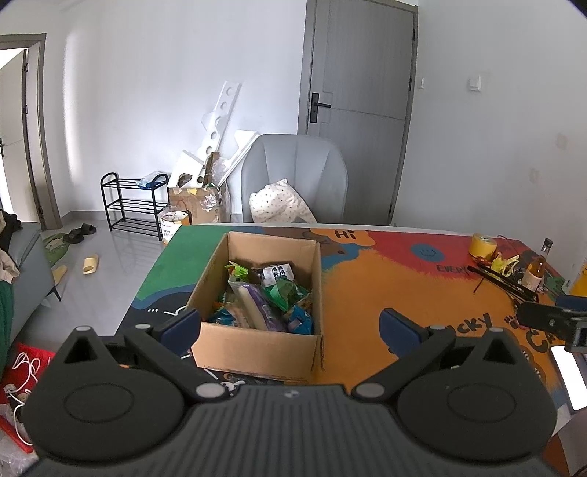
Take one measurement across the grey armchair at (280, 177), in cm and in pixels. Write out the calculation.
True span ≈ 45.7 cm
Endpoints: (241, 177), (347, 179)
Apparent span = √((347 − 241)² + (179 − 177)²) = 106 px
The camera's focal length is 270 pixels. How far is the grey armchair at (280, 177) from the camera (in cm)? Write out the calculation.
Distance = focal length × true span ÷ apparent span = 270 × 45.7 ÷ 106 = 116.4 cm
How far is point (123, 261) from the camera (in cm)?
172.6
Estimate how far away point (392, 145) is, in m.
1.97
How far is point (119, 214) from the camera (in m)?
2.21
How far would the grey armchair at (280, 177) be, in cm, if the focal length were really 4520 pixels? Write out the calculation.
Distance = focal length × true span ÷ apparent span = 4520 × 45.7 ÷ 106 = 1948.7 cm
